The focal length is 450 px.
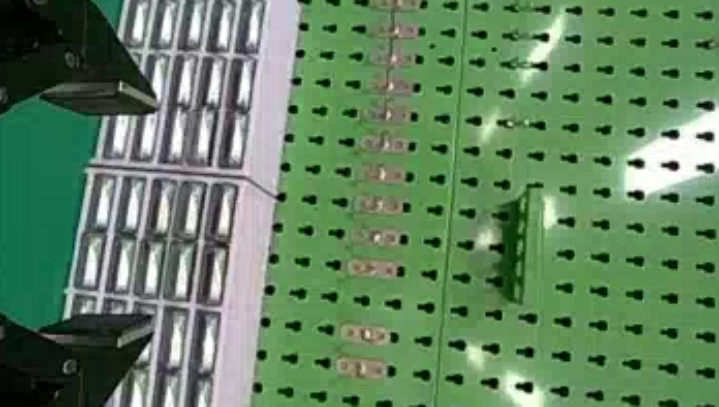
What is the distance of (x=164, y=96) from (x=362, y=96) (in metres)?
0.303

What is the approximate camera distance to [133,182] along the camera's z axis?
0.570 metres

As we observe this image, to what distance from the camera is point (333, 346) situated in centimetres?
67.1

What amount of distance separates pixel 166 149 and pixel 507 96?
53.1 cm

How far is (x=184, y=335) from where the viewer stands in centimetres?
53.3

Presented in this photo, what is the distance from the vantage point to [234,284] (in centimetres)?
55.5

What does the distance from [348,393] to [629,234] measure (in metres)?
0.478

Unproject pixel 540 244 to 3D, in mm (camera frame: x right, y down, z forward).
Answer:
(243, 56, 607)

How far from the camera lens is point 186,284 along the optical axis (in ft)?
1.764

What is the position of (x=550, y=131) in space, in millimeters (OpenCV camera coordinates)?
(295, -112, 701)

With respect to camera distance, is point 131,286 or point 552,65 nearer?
point 131,286

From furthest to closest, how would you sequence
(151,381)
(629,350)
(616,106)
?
(616,106) > (629,350) > (151,381)

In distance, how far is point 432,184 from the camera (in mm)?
699

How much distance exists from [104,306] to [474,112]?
596 mm

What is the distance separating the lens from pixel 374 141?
717mm

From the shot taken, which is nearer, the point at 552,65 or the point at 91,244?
the point at 91,244

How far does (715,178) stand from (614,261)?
19.6cm

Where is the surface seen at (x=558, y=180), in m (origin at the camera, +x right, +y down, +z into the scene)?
(0.303, -0.034, 0.687)

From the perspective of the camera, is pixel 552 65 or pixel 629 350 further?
pixel 552 65

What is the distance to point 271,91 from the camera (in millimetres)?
646

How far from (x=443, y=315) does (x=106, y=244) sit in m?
0.474

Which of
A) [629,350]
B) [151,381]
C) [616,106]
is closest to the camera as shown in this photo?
[151,381]

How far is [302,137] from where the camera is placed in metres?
0.729
